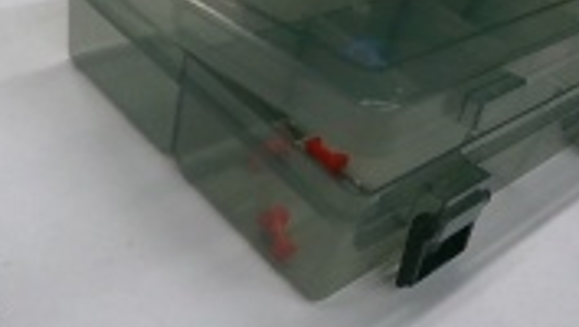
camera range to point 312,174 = 17.9 cm
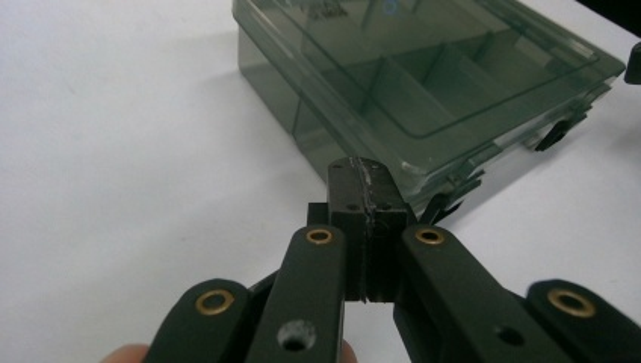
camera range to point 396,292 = 7.9 cm
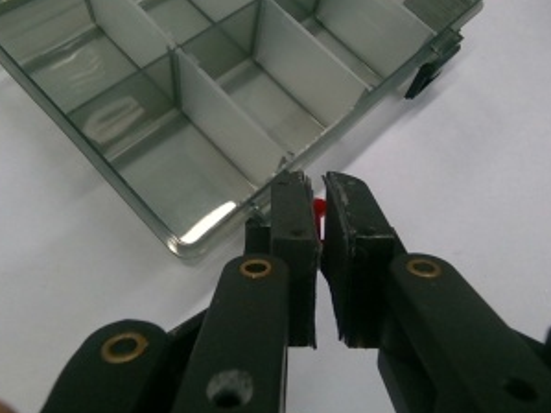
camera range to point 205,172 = 18.2 cm
